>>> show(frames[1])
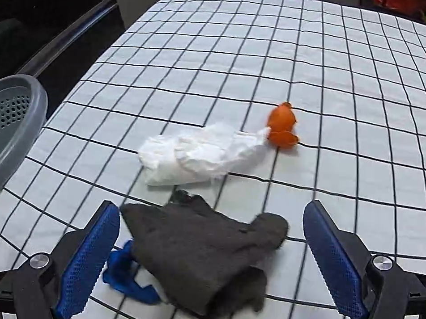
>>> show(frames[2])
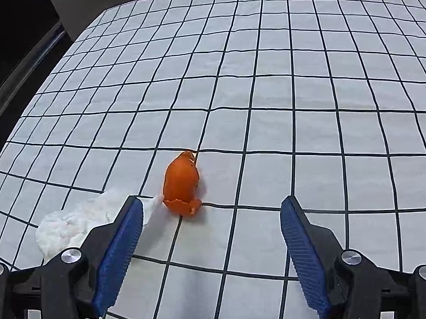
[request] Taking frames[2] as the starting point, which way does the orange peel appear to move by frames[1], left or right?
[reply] right
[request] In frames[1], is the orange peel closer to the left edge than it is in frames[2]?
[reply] no
